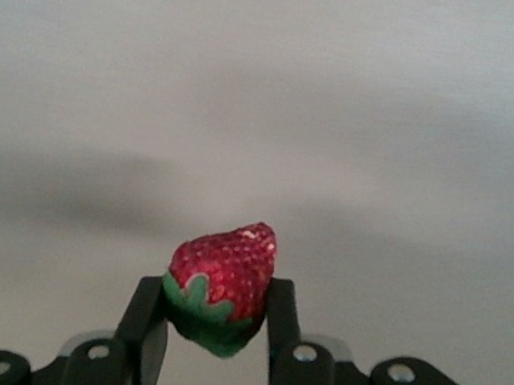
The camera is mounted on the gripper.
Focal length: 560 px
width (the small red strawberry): 3 cm.
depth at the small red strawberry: 14 cm.
